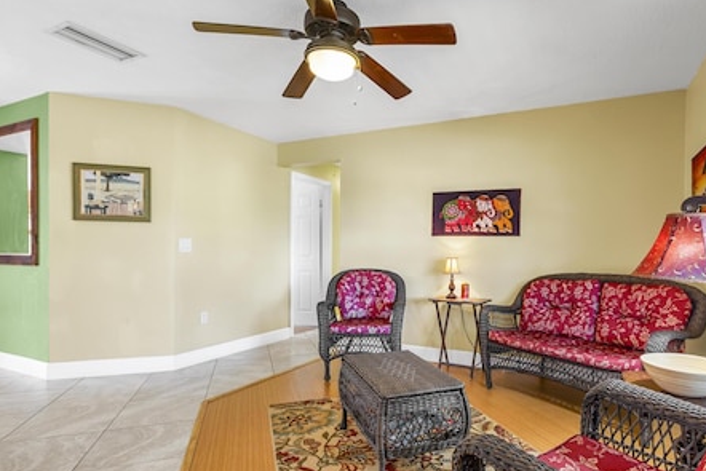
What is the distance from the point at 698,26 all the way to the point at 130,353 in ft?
16.0

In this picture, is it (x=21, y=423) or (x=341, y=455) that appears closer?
(x=341, y=455)

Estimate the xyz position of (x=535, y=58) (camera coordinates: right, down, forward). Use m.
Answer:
(1.26, -1.20, 2.68)

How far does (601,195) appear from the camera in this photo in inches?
128

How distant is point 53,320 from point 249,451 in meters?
2.49

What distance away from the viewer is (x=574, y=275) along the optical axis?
3191 millimetres

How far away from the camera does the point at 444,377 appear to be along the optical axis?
202cm

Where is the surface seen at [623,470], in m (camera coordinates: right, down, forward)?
(0.83, 0.72, 1.10)

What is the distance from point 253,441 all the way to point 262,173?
322 centimetres

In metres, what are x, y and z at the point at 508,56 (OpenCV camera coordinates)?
(1.07, -1.20, 2.68)

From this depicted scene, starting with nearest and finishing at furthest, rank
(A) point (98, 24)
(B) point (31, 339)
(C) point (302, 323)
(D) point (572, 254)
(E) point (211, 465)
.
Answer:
(E) point (211, 465) < (A) point (98, 24) < (D) point (572, 254) < (B) point (31, 339) < (C) point (302, 323)

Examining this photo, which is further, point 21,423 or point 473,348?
point 473,348

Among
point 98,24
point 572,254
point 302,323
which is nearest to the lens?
point 98,24

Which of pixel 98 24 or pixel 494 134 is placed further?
pixel 494 134

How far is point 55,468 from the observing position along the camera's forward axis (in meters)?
2.23

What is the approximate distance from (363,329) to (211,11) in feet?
7.99

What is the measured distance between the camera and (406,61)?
9.29ft

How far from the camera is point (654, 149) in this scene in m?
3.04

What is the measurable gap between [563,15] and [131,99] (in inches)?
139

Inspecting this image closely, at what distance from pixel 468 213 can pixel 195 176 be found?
2.68 meters

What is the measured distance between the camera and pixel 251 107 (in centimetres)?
393

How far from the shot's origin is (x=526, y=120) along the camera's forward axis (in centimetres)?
363

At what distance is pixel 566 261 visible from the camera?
337 centimetres
